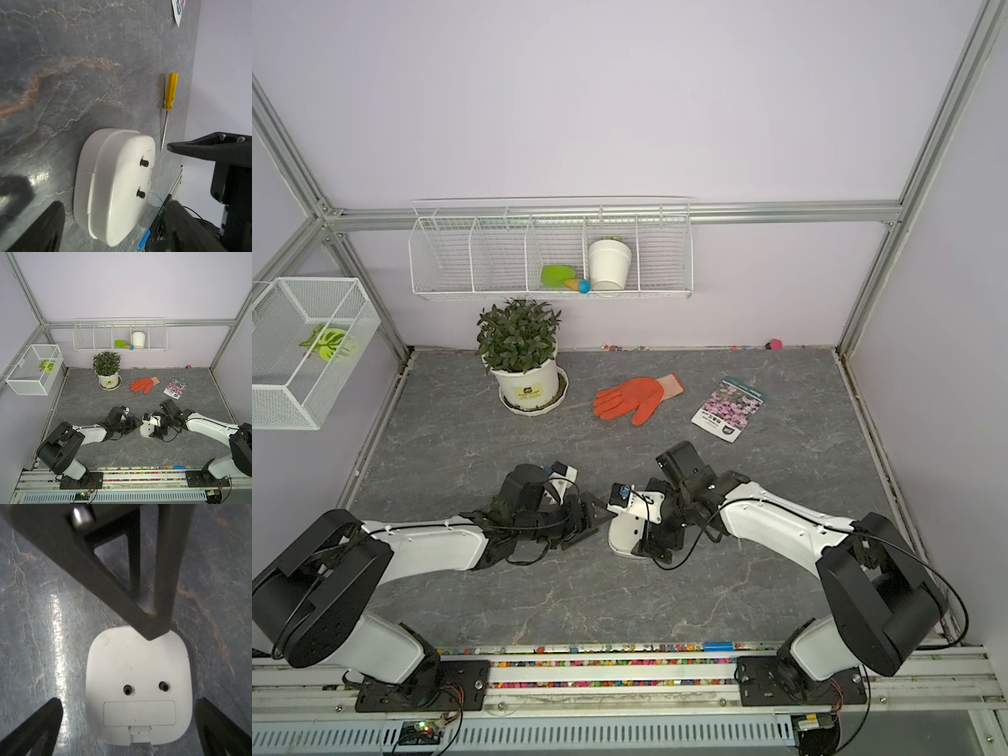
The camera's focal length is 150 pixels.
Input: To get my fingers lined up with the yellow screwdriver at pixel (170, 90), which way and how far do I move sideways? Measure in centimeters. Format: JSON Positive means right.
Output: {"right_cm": 11.4}
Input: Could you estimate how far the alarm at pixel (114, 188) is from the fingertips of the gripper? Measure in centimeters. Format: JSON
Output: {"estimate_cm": 1.5}
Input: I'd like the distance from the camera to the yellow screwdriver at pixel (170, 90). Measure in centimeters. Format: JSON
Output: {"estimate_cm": 29.2}
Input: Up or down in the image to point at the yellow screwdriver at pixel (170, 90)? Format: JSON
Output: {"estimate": "up"}
